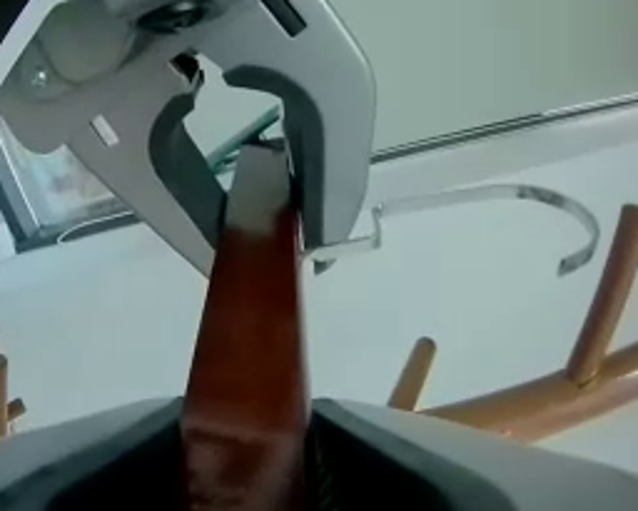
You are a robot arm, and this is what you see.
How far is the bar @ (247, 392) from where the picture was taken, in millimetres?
98 mm
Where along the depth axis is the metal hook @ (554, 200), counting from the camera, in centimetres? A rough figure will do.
74 cm
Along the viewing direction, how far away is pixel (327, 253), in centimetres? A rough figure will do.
15 cm
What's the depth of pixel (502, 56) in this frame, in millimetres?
797 mm
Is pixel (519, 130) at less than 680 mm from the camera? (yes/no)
No
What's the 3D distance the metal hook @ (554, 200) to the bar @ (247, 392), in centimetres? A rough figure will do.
83 cm
